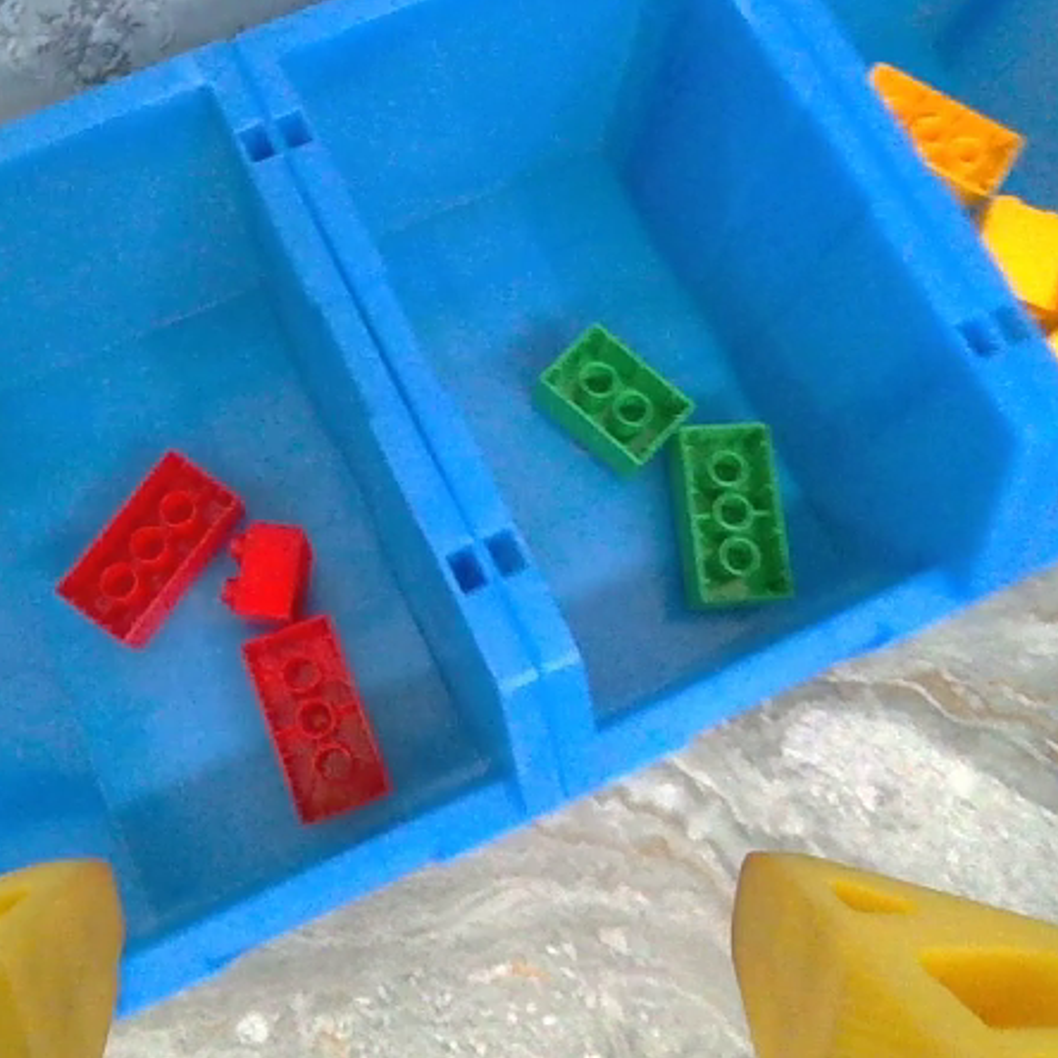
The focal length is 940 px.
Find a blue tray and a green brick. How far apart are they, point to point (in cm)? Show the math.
Blue tray: at (294, 258), depth ~ 25.3 cm
Green brick: at (618, 408), depth ~ 34.5 cm
Gap in the image plane ~ 11.1 cm
Depth gap = 34.5 - 25.3 = 9.2 cm
Total distance = sqrt(gap in the image plane**2 + depth gap**2) = sqrt(11.1**2 + 9.2**2) = 14.4 cm
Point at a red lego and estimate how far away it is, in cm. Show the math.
Pixel: (167, 532)
Opposite edges: (95, 623), (209, 476)
Span in the image = sqrt((209 - 95)**2 + (623 - 476)**2) = 186 px
Real span ~ 6.4 cm
Distance = focal length * real span / span in the image = 940 * 6.4 / 186 = 32.3 cm
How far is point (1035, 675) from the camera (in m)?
0.340
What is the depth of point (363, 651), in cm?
33.7
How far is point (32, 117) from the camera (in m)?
0.264
